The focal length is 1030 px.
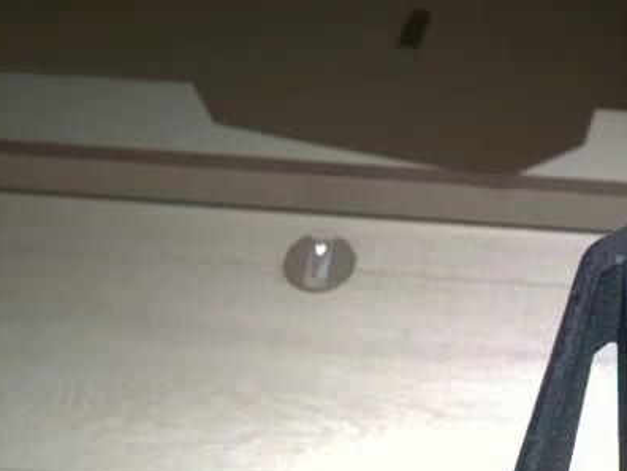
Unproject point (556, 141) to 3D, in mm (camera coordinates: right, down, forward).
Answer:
(197, -78, 823)

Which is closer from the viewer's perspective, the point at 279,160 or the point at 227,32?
the point at 279,160

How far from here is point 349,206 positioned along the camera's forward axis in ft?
2.930

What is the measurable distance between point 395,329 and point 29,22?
16.93 inches

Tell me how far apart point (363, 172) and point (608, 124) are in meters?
0.203

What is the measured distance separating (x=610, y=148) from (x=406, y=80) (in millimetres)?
185

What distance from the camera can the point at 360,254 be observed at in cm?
88.3

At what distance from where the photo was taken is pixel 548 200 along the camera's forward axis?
0.825 metres

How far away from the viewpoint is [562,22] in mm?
892

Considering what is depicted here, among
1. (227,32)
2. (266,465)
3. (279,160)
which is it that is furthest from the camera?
(227,32)

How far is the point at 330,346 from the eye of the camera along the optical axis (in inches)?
33.05

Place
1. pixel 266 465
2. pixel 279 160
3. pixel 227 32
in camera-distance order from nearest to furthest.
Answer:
pixel 266 465
pixel 279 160
pixel 227 32

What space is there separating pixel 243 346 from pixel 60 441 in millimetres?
150

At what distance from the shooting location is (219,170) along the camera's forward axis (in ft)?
2.922

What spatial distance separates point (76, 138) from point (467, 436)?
15.87 inches

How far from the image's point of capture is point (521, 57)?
2.885 feet

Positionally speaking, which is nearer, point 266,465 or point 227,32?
point 266,465

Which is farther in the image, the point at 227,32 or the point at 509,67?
the point at 227,32

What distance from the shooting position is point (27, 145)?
926mm

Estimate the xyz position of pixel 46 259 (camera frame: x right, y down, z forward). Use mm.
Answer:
(-213, 21, 942)

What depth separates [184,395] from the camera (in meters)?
0.841

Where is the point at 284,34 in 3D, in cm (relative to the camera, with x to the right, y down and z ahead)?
(-1.9, -17.4, 94.0)

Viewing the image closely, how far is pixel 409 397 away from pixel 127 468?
0.703ft
